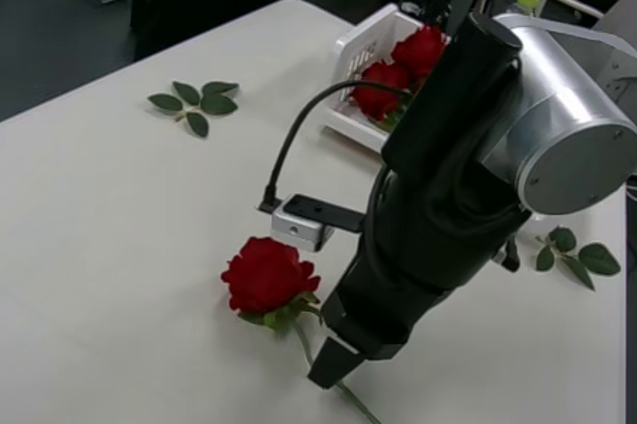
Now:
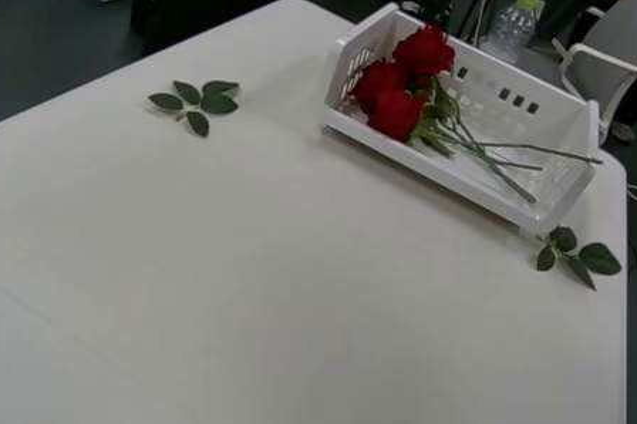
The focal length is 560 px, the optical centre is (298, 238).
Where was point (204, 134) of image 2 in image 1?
[203, 135]
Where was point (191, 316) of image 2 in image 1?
[190, 316]
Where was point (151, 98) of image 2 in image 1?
[150, 99]
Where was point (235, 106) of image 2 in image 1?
[234, 106]
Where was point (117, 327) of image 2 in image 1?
[116, 328]
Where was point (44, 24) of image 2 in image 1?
[44, 25]
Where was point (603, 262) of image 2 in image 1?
[602, 263]
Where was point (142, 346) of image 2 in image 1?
[142, 346]
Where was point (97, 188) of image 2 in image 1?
[97, 189]
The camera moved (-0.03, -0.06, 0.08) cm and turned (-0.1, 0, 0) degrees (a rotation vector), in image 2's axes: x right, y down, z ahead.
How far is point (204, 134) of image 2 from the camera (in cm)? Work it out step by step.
In image 1: (203, 135)
Lens distortion: small
With the camera's turn undone = (203, 135) rotated by (0.1, 0, 0) degrees = (203, 134)
Shift in x = 203 − 204 = -1 px, too small to triangulate
Depth ≈ 69.8 cm
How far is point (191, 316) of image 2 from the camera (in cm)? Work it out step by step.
In image 1: (190, 316)
Lens distortion: small
With the camera's turn undone = (190, 316) rotated by (0.1, 0, 0) degrees = (190, 315)
Shift in x = 190 − 191 = -1 px, too small to triangulate
Depth ≈ 49.9 cm
